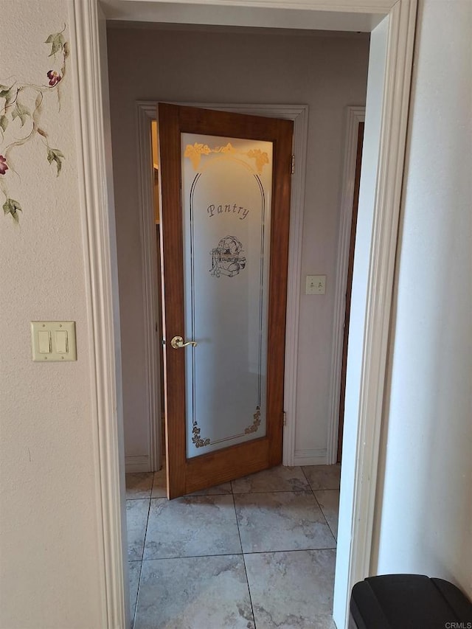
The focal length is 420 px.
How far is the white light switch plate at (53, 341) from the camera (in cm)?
123.2
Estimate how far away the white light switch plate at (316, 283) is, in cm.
250.8
